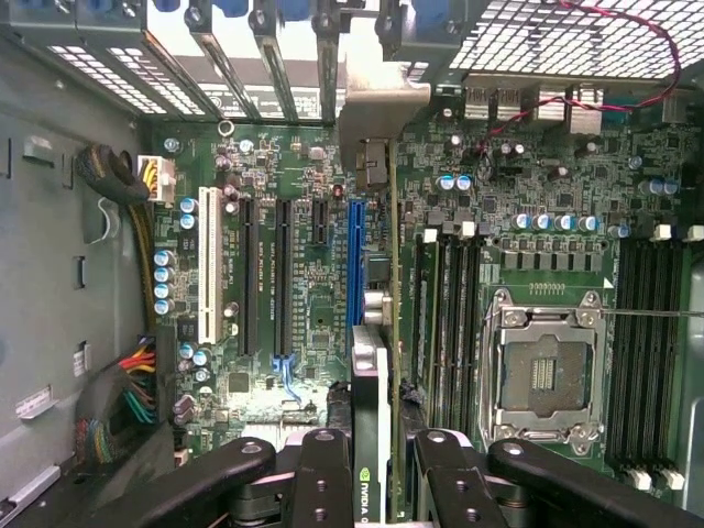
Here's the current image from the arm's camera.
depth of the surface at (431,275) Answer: 0.252 m
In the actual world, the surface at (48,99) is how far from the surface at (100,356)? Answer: 0.115 m
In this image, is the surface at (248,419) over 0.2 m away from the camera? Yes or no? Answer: yes
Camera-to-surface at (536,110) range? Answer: 0.225 m
